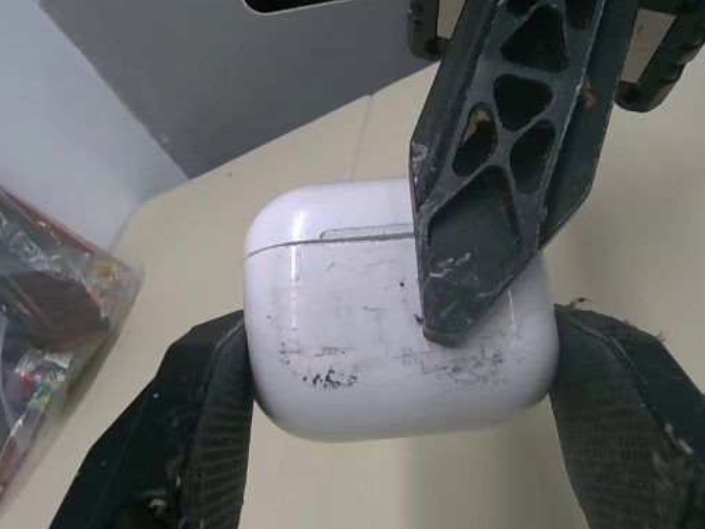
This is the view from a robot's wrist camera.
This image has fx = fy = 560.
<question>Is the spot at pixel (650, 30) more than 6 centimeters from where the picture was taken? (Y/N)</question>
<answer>Y.</answer>
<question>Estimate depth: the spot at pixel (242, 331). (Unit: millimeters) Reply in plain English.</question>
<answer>From the lens, the spot at pixel (242, 331) is about 93 millimeters away.</answer>
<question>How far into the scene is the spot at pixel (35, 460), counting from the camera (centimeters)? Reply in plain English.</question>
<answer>The spot at pixel (35, 460) sits 44 centimeters from the camera.</answer>
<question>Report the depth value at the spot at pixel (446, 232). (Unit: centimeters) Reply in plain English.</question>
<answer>The z-distance from the camera to the spot at pixel (446, 232) is 9 centimeters.</answer>
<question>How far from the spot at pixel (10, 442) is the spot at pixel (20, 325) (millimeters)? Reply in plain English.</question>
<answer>In the real scene, the spot at pixel (20, 325) and the spot at pixel (10, 442) are separated by 99 millimeters, point to point.</answer>
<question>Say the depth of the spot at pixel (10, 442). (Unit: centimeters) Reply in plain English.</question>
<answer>The distance from the camera to the spot at pixel (10, 442) is 44 centimeters.</answer>
